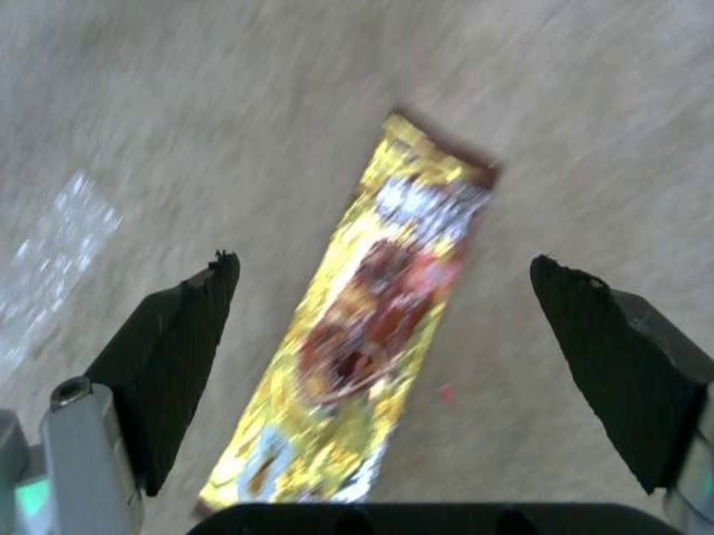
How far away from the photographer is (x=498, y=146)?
0.749 feet

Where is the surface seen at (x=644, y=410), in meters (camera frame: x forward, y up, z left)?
(0.081, -0.024, -0.064)

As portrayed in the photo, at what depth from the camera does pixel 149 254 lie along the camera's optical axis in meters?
0.23

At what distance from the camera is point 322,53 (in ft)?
0.82

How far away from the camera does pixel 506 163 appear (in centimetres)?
22.6

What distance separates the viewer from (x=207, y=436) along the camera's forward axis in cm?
20.7

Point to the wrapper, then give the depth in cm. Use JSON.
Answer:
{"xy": [364, 350], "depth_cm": 20.1}

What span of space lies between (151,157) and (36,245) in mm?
85

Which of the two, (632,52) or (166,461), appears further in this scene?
(632,52)

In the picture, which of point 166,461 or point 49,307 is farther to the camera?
point 49,307

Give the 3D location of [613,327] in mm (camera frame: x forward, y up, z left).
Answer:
(88, -11, -63)

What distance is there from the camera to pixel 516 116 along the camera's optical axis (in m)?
0.23

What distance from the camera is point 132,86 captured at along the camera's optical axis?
0.839ft

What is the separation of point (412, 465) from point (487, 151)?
0.488ft

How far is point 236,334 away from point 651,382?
0.641 feet

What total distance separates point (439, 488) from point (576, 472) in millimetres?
72

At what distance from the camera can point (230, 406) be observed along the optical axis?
0.688 ft

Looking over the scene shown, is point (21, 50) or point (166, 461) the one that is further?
point (21, 50)
